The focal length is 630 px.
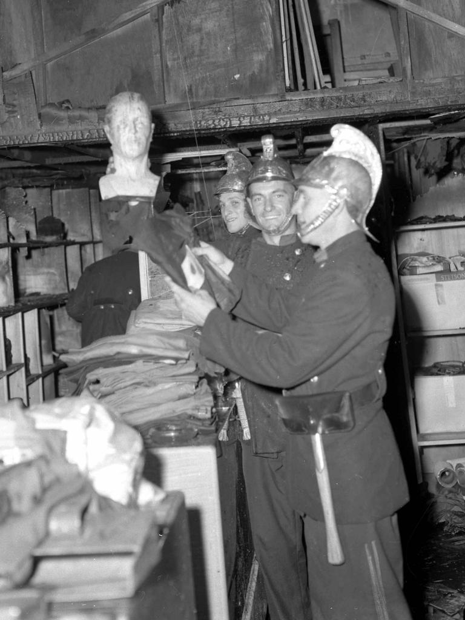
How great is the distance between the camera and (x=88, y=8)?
150 inches

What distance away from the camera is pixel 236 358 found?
6.23 feet

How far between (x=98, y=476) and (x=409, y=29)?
3400 mm

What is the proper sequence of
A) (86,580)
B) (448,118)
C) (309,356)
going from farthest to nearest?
(448,118) → (309,356) → (86,580)

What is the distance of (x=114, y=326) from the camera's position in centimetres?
477

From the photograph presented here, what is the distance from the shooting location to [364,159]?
2.06 m

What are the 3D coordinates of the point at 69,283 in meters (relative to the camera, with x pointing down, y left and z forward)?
(-0.30, 1.84, 7.11)

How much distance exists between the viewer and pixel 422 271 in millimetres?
4578

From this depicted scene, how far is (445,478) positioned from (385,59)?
12.2 ft

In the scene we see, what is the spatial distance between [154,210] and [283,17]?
212 centimetres

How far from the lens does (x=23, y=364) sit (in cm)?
520

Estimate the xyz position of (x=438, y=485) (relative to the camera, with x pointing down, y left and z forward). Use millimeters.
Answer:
(1346, -1583, 4828)

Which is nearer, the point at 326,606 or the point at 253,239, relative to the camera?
the point at 326,606

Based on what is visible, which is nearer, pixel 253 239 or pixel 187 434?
pixel 187 434

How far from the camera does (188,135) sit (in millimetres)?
3697

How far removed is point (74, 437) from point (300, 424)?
1.01m

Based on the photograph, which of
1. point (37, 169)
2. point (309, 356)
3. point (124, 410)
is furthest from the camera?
point (37, 169)

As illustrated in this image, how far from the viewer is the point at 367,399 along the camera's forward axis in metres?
2.04

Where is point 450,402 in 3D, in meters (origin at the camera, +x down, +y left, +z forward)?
(0.68, -1.59, 4.58)

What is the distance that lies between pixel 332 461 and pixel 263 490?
2.67 ft

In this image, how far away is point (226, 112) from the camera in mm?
3586

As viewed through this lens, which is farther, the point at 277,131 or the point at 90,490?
the point at 277,131

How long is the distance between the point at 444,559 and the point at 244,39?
3.48m
